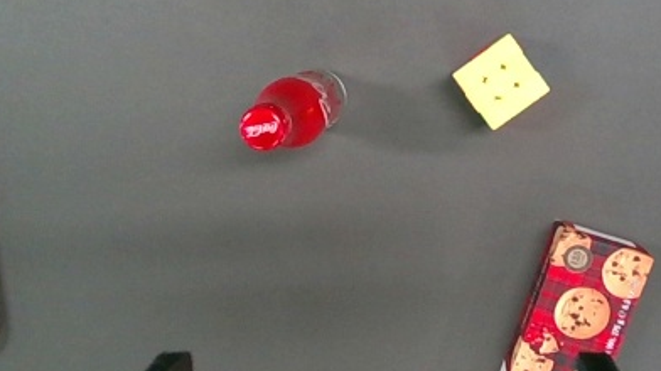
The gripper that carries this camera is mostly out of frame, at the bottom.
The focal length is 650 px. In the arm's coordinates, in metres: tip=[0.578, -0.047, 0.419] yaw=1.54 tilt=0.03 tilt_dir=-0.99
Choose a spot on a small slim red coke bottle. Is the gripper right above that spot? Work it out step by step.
Small slim red coke bottle: at (300, 105)
Going straight down, the gripper lands at: (422, 130)
Gap right in the picture: about -0.076 m
Gap up in the picture: about 0.038 m
Picture right, in the arm's axes = (cos(yaw), sin(yaw)) = (cos(1.54), sin(1.54)) = (0.031, 1.000)
Picture up, in the arm's axes = (-sin(yaw), cos(yaw)) = (-1.000, 0.031)
Move = gap right * picture right + gap up * picture up = -0.076 * (0.031, 1.000) + 0.038 * (-1.000, 0.031) = (-0.040, -0.075) m
Target = tip + move = (0.578, -0.047) + (-0.040, -0.075) = (0.538, -0.122) m
Length of the move = sqrt((-0.040)^2 + (-0.075)^2) = 0.085 m
Lined up (within 0.02 m)? 0.085 >= 0.02, so no
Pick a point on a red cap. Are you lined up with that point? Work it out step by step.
Red cap: at (263, 127)
Going straight down, the gripper lands at: (422, 130)
Gap right in the picture: about -0.092 m
Gap up in the picture: about 0.028 m
Picture right, in the arm's axes = (cos(yaw), sin(yaw)) = (cos(1.54), sin(1.54)) = (0.031, 1.000)
Picture up, in the arm's axes = (-sin(yaw), cos(yaw)) = (-1.000, 0.031)
Move = gap right * picture right + gap up * picture up = -0.092 * (0.031, 1.000) + 0.028 * (-1.000, 0.031) = (-0.031, -0.091) m
Target = tip + move = (0.578, -0.047) + (-0.031, -0.091) = (0.547, -0.138) m
Length of the move = sqrt((-0.031)^2 + (-0.091)^2) = 0.096 m
Lined up (within 0.02 m)? 0.096 >= 0.02, so no
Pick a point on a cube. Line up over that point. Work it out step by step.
Cube: at (499, 81)
Going straight down, the gripper lands at: (422, 130)
Gap right in the picture: about 0.064 m
Gap up in the picture: about 0.045 m
Picture right, in the arm's axes = (cos(yaw), sin(yaw)) = (cos(1.54), sin(1.54)) = (0.031, 1.000)
Picture up, in the arm's axes = (-sin(yaw), cos(yaw)) = (-1.000, 0.031)
Move = gap right * picture right + gap up * picture up = 0.064 * (0.031, 1.000) + 0.045 * (-1.000, 0.031) = (-0.043, 0.065) m
Target = tip + move = (0.578, -0.047) + (-0.043, 0.065) = (0.535, 0.018) m
Length of the move = sqrt((-0.043)^2 + 0.065^2) = 0.078 m
Lined up already (within 0.02 m)? 0.078 >= 0.02, so no
